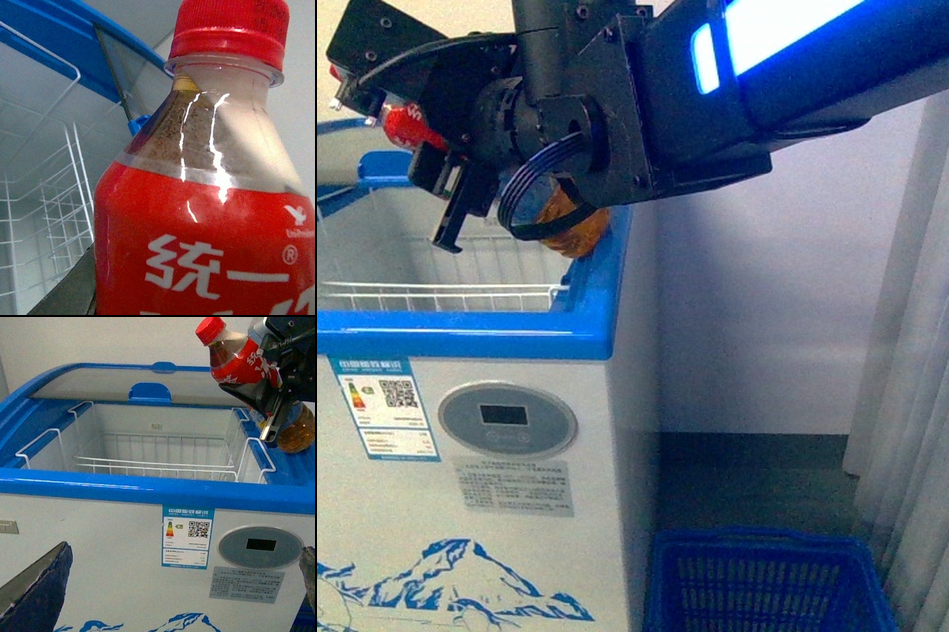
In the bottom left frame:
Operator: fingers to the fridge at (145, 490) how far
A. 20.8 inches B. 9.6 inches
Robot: B
